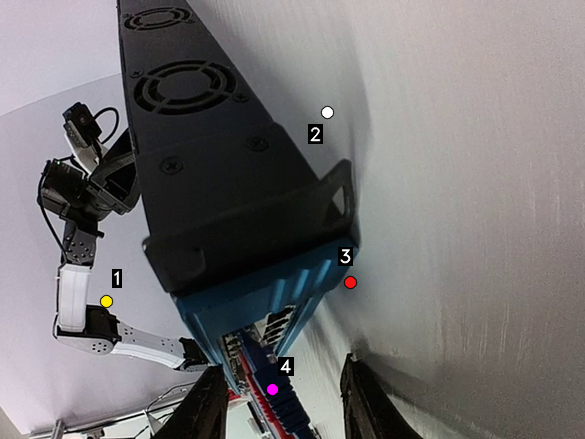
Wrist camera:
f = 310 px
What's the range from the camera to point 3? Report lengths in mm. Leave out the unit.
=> 82
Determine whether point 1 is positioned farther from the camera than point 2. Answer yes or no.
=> Yes
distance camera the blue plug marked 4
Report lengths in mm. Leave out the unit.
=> 84
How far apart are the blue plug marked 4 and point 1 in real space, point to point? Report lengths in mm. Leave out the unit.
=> 916
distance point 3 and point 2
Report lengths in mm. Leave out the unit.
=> 44
